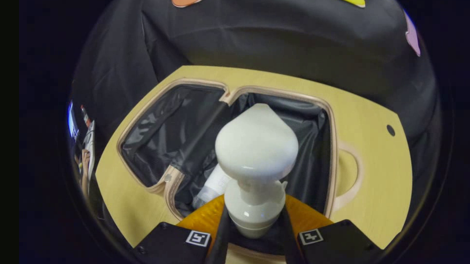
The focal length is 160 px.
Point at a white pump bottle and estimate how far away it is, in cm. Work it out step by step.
Location: (255, 148)
Opposite edges: (227, 176), (294, 163)
Size in the image = sqrt((294 - 227)^2 + (176 - 163)^2) = 68 px
True size ≈ 3.1 cm
Depth = focal length * true size / size in the image = 160 * 3.1 / 68 = 7.3 cm
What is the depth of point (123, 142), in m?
0.345
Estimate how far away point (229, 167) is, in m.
0.069
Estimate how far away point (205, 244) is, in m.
0.062
